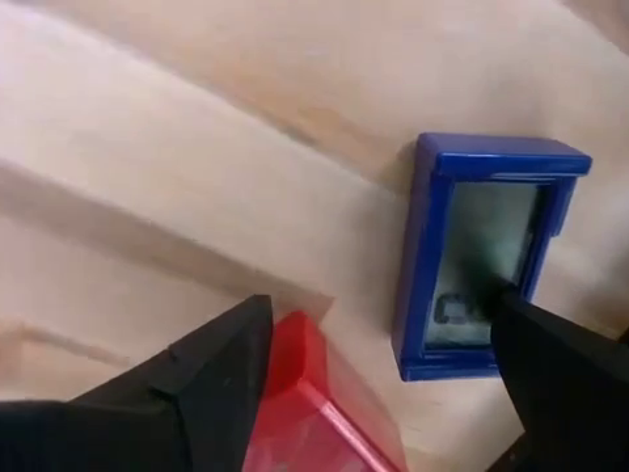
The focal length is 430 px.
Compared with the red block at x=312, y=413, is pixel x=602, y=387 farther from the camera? No
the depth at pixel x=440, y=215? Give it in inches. About 3.6 inches
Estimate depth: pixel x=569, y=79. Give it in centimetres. About 9.6 centimetres
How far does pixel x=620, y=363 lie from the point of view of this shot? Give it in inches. About 2.5 inches
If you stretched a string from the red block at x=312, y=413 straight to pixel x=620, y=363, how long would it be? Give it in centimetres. About 6.6 centimetres
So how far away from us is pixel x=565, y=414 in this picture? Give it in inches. About 2.9 inches
